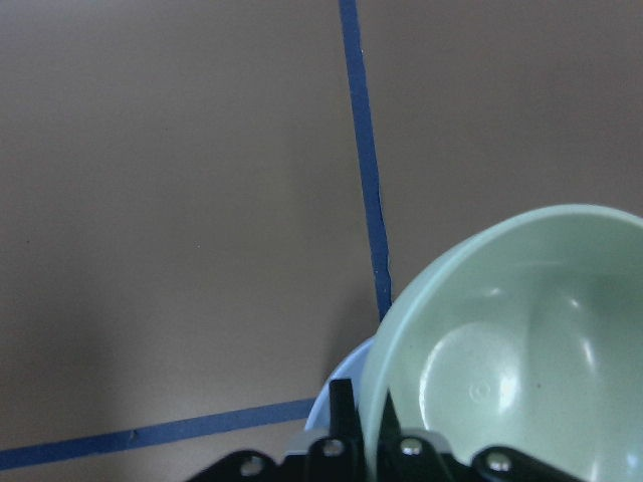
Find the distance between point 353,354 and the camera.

The depth is 24.0 centimetres.

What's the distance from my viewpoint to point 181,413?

Looks like 24.4 centimetres.

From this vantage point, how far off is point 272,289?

The camera is 25.1 centimetres from point 272,289.

